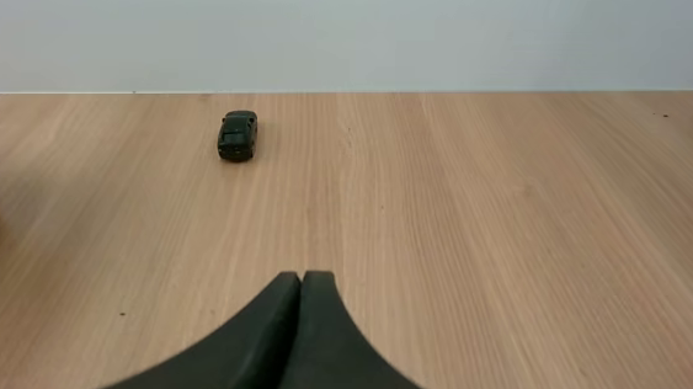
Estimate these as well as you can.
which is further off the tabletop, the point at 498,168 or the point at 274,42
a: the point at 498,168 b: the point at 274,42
b

